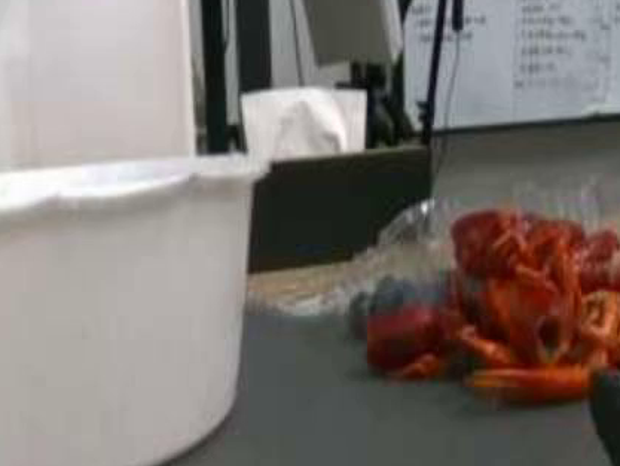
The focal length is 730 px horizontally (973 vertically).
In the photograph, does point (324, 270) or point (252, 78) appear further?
point (252, 78)

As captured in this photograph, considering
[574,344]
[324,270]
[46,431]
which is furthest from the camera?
[324,270]

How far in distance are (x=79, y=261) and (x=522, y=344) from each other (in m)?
0.208

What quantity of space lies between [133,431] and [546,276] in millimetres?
209

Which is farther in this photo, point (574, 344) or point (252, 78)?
point (252, 78)

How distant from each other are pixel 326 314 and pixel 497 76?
232.5cm

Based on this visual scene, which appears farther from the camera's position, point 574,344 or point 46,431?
point 574,344

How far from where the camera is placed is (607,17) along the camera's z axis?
2.752m

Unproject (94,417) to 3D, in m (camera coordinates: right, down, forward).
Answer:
(-0.083, 0.053, 0.266)

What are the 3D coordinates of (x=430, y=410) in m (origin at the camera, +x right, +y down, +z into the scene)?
(0.055, 0.062, 0.339)

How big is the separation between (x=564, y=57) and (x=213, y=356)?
263.6 centimetres

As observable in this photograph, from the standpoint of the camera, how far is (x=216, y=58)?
1.330 meters

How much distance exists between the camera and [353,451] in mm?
300

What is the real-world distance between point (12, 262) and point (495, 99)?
258.4cm

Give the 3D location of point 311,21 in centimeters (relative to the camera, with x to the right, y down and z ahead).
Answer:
(-0.3, -34.3, 165.5)

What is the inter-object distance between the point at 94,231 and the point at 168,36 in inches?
19.28

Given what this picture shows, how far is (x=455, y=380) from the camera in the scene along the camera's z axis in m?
0.370

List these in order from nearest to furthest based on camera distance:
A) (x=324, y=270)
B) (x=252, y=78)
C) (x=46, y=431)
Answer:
(x=46, y=431), (x=324, y=270), (x=252, y=78)

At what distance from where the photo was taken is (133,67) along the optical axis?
70.9 cm

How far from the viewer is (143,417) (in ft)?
0.915

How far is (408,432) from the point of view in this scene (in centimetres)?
31.6

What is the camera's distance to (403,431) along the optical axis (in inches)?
12.47

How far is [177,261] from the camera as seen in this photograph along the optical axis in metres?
0.277
